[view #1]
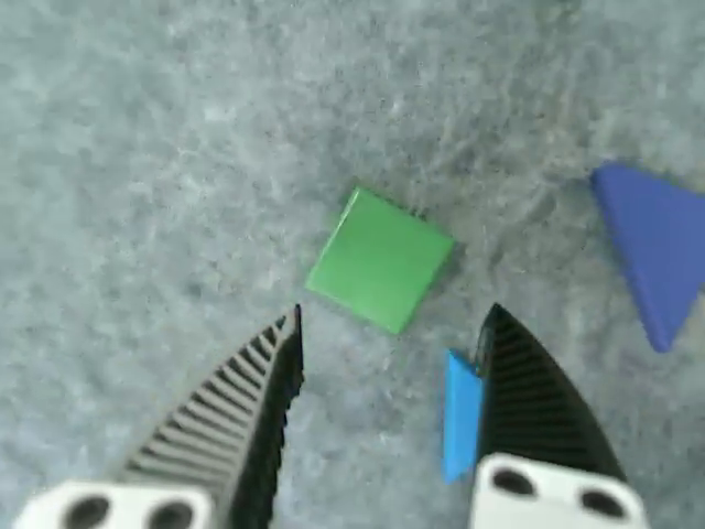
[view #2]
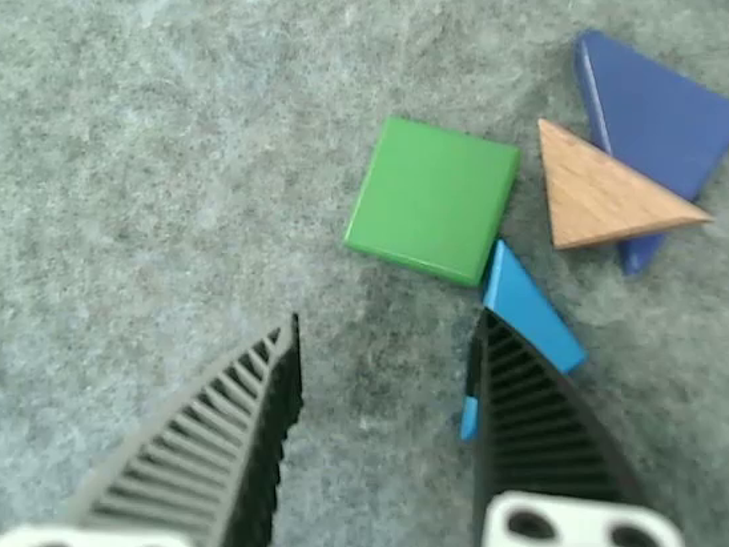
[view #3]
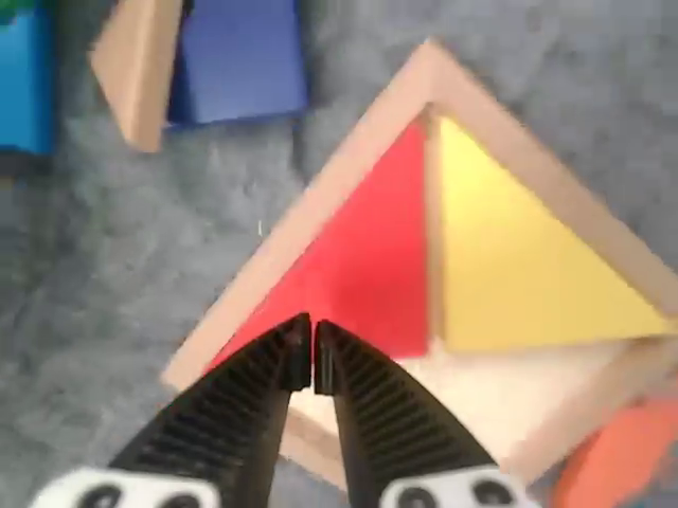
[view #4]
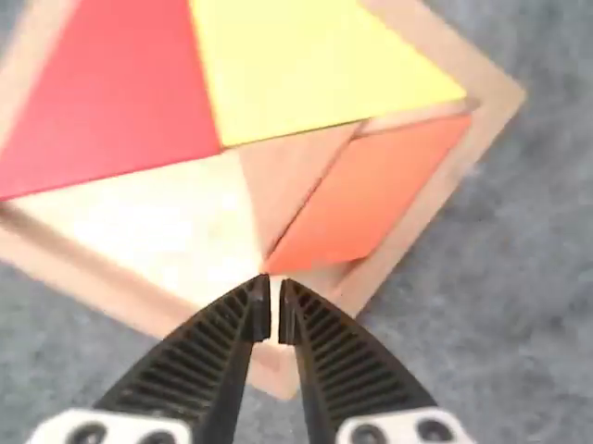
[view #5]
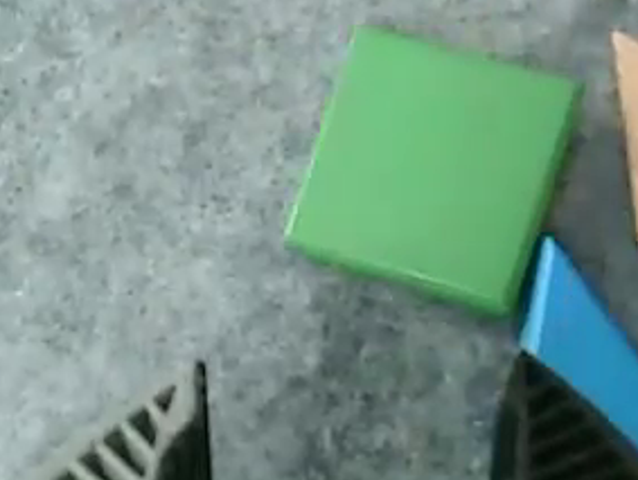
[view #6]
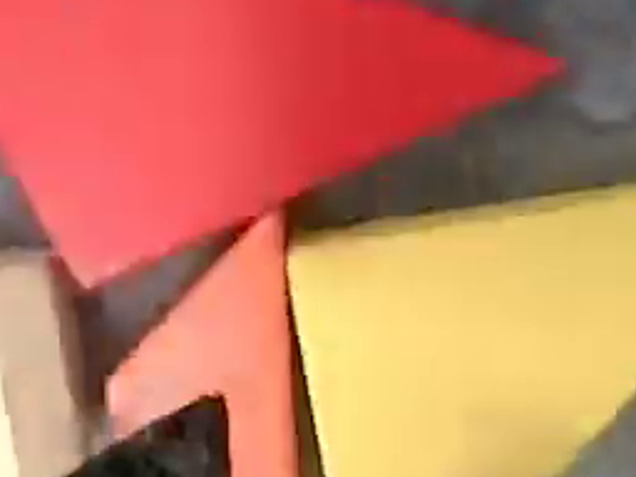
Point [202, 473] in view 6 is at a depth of 11.5 centimetres.
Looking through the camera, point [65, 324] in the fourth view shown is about 14.0 centimetres away.
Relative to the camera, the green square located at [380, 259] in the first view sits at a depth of 14.0 centimetres.
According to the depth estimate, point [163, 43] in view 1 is 13.5 centimetres from the camera.
